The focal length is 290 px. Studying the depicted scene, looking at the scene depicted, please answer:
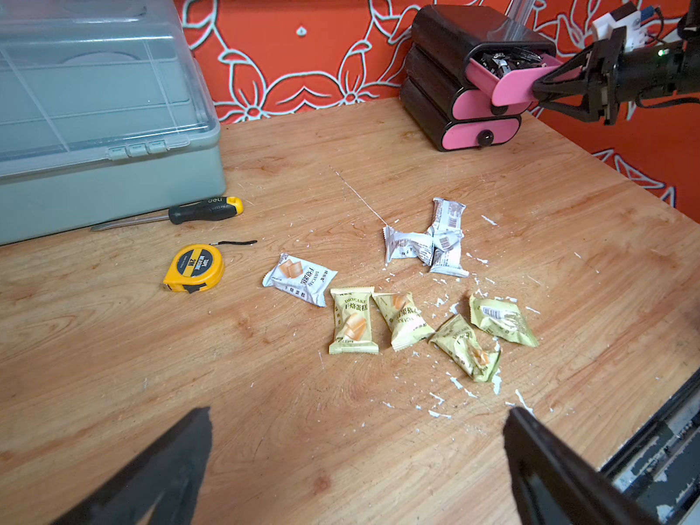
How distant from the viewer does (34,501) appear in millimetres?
244

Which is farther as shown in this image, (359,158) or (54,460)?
(359,158)

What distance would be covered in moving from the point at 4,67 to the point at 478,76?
56.9 cm

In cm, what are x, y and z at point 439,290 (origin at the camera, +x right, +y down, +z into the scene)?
(12.1, 3.5, 39.1)

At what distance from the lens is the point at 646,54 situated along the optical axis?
341 mm

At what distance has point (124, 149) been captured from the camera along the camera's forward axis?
335mm

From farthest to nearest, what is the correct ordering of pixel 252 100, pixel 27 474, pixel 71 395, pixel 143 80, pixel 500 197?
pixel 252 100 > pixel 500 197 > pixel 143 80 > pixel 71 395 > pixel 27 474

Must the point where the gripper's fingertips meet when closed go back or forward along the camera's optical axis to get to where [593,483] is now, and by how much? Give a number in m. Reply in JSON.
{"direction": "back", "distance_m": 0.034}

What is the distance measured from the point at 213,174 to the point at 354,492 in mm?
395

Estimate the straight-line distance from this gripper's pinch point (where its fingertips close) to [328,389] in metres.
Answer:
0.226

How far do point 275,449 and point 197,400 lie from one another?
0.089m

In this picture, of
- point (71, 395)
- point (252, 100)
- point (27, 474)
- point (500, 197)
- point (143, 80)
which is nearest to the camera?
point (27, 474)

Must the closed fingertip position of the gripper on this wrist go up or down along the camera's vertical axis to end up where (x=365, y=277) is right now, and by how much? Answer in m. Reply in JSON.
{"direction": "up", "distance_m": 0.029}

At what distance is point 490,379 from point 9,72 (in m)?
0.537

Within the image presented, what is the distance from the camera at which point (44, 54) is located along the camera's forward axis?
0.270 metres

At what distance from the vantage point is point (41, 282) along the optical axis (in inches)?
13.91

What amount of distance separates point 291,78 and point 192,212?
363 millimetres

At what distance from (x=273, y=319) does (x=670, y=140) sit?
0.829m

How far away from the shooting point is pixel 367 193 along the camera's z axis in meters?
0.493

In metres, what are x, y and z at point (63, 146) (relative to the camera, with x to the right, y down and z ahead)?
(-0.313, -0.119, 0.322)

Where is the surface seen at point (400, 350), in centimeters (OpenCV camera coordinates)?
(5.8, 9.4, 33.8)

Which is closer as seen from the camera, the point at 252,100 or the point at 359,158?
the point at 359,158

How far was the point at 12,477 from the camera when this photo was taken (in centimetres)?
25.1

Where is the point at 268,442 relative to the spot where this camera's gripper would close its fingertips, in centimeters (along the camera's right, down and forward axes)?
(-7.6, 10.8, 18.2)

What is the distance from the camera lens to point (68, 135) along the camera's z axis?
1.041 ft

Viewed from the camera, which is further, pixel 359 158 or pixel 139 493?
pixel 359 158

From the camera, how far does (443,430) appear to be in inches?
11.57
